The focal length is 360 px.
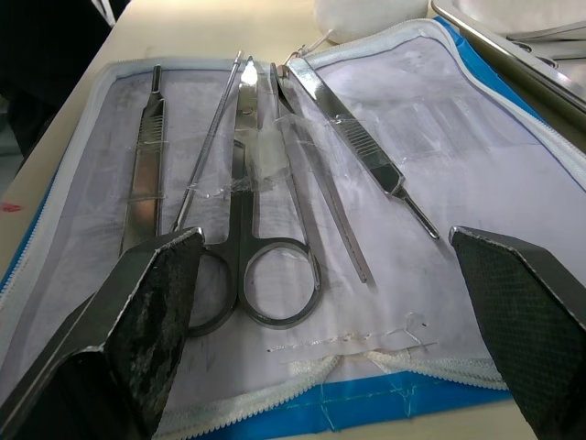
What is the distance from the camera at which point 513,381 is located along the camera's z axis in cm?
6.7

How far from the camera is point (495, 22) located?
0.19m

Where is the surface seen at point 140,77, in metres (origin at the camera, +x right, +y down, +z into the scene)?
(-0.069, -0.064, 0.162)

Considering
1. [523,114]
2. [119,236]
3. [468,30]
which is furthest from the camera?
[468,30]

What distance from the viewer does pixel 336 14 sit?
193 millimetres

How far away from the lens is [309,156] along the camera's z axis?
0.12m

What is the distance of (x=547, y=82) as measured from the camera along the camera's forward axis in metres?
0.15

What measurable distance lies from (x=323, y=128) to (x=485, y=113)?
0.195 feet

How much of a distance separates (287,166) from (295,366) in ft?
0.21

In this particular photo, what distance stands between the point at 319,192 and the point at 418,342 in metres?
0.05

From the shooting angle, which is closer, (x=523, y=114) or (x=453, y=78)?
(x=523, y=114)

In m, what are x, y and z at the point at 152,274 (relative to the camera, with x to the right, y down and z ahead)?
(-0.027, 0.011, 0.070)

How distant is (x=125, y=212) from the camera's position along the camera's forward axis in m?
0.11

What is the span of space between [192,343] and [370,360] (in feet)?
0.13

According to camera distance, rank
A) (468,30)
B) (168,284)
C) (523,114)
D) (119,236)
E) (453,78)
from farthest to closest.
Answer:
(468,30) → (453,78) → (523,114) → (119,236) → (168,284)

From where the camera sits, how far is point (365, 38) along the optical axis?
174 millimetres

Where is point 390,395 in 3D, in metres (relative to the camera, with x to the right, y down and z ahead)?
(0.021, 0.038, 0.076)

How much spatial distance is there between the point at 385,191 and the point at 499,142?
4.7cm

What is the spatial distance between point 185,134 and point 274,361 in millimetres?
90

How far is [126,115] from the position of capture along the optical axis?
14.1 cm

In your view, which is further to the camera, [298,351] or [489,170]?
[489,170]

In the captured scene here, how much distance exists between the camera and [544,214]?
3.96 inches

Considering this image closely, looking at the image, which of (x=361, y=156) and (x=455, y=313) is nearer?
(x=455, y=313)
